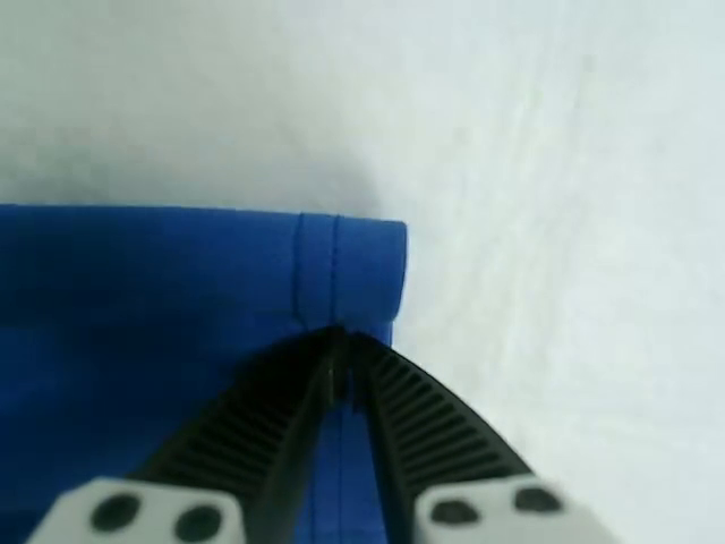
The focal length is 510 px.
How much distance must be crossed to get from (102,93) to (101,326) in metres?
0.05

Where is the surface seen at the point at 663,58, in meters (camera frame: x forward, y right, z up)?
(0.101, 0.057, 0.042)

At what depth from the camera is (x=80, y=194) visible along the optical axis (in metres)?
0.12

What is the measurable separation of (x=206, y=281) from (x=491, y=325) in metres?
0.07

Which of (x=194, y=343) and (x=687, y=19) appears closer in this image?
(x=687, y=19)

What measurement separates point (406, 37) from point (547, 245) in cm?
5.4

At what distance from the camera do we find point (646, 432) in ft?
0.44

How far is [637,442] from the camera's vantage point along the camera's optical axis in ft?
0.44

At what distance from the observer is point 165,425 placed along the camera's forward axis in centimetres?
12.6

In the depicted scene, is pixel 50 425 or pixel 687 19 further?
pixel 50 425

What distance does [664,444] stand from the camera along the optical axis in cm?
13.5

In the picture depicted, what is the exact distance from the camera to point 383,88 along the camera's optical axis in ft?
0.34

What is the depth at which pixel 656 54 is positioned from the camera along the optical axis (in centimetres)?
10.1

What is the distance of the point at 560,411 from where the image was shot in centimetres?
13.3

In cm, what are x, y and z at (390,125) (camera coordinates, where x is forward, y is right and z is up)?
(10.7, 0.3, 3.1)

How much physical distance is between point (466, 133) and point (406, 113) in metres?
0.01

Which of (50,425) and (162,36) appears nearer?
(162,36)

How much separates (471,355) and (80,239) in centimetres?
9.3

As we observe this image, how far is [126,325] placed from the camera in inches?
4.60

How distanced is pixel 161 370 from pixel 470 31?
0.10 m

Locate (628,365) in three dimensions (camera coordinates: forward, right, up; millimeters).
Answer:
(127, 63, -23)
